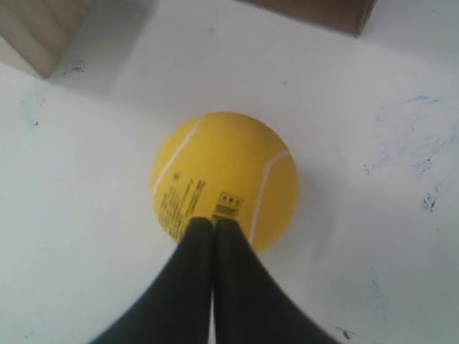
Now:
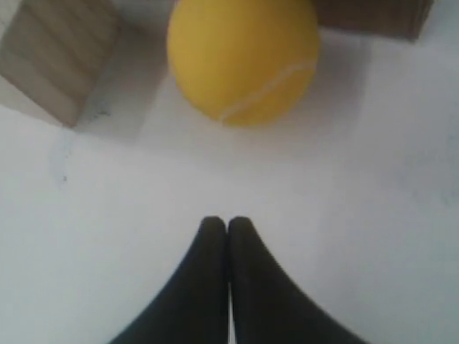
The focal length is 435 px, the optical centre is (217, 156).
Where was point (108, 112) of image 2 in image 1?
[82, 69]
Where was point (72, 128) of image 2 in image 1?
[47, 79]
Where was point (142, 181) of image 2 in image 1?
[109, 133]
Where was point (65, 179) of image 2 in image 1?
[37, 124]
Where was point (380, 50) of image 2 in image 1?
[329, 40]
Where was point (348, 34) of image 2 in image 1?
[303, 22]
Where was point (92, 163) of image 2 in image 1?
[64, 112]
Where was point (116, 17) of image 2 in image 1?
out of view
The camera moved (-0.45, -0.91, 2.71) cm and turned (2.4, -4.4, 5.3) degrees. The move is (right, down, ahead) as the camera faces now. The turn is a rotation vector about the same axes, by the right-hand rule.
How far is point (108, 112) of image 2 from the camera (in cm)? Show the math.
In image 1: (82, 69)
Lens distortion: small
Corrected for the turn = (82, 69) rotated by (-2.4, 4.4, -5.3) degrees = (112, 100)
Disparity in y = 100 - 112 = -12 px
Pixels from centre = 100 - 156 = -56 px
Depth = (focal length × move down - pixels from centre × move ahead) / disparity = (435 × (-0.91) - (-56) × 2.71) / (-12) = (-395.85 - (-151.76)) / (-12) = -244.09 / (-12) = 20.3 cm
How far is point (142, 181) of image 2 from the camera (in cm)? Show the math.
In image 1: (109, 133)
Lens distortion: small
Corrected for the turn = (109, 133) rotated by (-2.4, 4.4, -5.3) degrees = (143, 160)
Disparity in y = 160 - 181 = -21 px
Pixels from centre = 160 - 156 = 4 px
Depth = (focal length × move down - pixels from centre × move ahead) / disparity = (435 × (-0.91) - 4 × 2.71) / (-21) = (-395.85 - 10.84) / (-21) = -406.69 / (-21) = 19.4 cm
